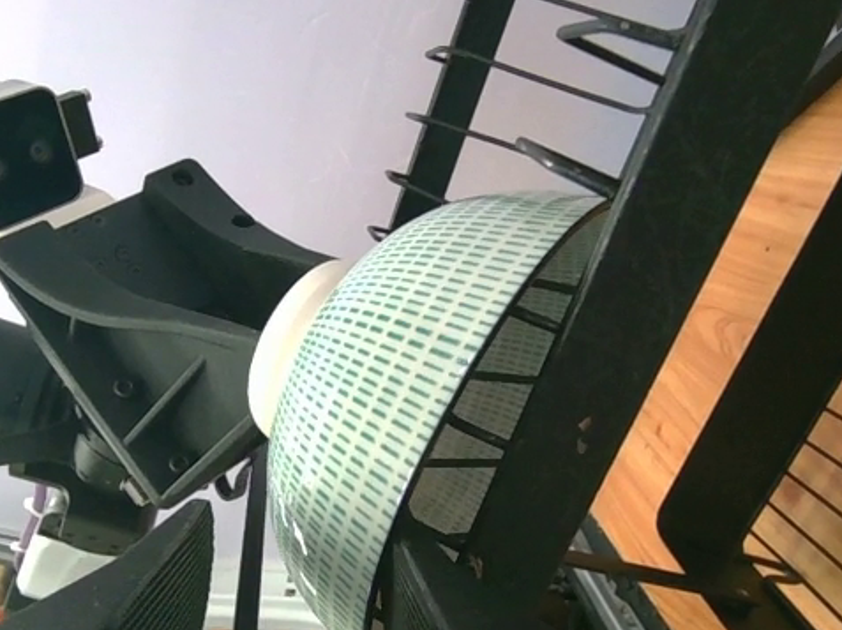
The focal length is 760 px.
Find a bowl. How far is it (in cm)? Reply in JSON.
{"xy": [417, 353], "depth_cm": 12.7}
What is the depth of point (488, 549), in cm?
12.8
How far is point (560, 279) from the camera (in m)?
0.12
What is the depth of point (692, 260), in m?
0.10
